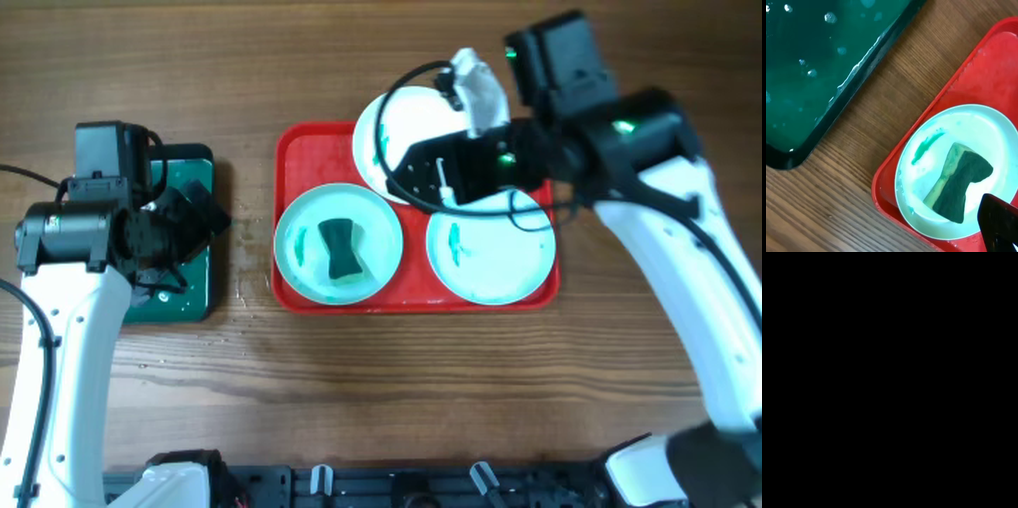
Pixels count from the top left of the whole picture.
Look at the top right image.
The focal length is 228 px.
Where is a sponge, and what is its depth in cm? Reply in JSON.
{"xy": [960, 178], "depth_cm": 28.2}
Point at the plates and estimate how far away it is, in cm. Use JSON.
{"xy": [991, 133], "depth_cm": 30.8}
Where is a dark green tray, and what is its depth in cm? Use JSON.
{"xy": [781, 77], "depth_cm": 24.0}
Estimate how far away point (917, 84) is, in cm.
27.6
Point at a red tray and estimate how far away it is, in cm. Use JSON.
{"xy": [991, 70], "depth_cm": 29.2}
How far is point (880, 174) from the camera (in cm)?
28.1
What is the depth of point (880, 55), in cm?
25.1
